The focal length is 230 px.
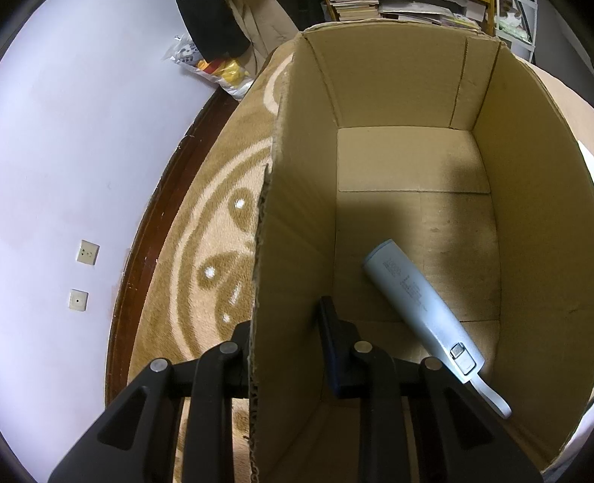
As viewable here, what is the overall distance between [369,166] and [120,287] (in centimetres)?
107.8

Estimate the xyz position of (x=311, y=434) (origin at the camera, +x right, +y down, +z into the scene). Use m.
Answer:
(0.009, 0.115, 0.102)

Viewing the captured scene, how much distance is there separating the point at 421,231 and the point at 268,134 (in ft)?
0.65

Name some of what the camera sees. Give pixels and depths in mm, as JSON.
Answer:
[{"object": "patterned rug", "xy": [208, 239], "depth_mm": 235}]

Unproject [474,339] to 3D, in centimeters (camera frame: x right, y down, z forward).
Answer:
(12.6, 6.9, 11.8)

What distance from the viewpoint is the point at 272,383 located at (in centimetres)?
7.3

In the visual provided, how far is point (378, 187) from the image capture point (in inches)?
6.74

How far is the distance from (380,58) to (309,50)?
49mm

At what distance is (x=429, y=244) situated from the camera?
0.485 feet

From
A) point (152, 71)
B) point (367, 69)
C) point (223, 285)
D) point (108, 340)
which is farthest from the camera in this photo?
point (108, 340)

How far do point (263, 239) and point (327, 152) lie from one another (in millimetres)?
107

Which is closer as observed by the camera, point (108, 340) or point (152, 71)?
point (152, 71)

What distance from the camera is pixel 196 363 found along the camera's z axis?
71 mm

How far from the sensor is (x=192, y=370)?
0.07m

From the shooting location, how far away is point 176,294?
0.759 feet

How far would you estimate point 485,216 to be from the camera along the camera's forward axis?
136mm

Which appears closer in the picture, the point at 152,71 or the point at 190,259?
the point at 190,259

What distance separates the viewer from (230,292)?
0.682ft
